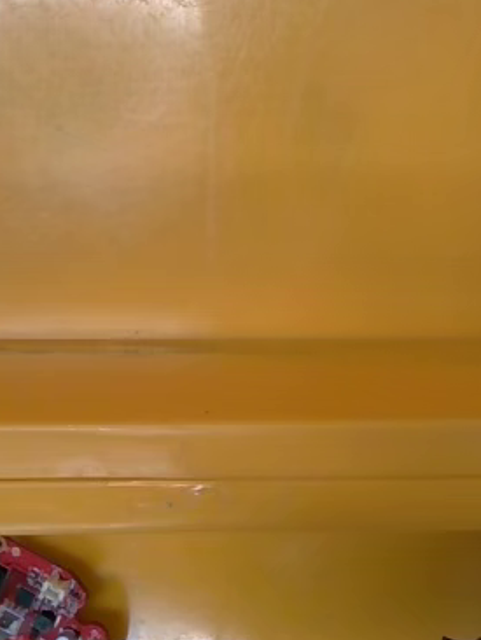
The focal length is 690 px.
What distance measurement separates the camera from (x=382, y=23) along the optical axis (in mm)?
207

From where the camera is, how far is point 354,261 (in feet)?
0.730

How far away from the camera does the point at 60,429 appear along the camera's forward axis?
169 mm

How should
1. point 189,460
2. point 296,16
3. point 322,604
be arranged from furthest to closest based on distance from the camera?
point 322,604 > point 296,16 > point 189,460

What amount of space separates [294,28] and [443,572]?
19.3 centimetres

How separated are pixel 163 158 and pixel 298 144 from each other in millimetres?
42

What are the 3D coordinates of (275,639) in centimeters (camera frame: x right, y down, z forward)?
(1.3, 11.9, 25.3)

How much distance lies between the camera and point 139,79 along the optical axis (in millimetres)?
213

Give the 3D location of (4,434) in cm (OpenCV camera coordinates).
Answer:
(-5.7, 2.8, 16.9)

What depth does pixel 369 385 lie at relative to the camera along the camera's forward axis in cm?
19.2

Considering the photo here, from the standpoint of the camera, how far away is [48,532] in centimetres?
17.6

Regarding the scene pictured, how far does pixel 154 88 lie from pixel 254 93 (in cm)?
3.0

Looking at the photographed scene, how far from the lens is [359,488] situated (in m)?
0.170

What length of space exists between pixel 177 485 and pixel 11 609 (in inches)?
4.47

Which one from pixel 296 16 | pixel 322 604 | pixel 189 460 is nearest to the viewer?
pixel 189 460

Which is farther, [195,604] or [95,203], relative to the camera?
[195,604]

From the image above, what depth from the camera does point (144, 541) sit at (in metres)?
0.246

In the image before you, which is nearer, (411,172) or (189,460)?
(189,460)

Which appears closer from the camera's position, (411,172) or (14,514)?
(14,514)

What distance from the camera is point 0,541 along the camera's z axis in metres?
0.242

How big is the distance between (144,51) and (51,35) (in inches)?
1.10

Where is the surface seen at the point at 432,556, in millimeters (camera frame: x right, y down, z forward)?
(70, 86, 243)

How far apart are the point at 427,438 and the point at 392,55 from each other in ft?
0.386
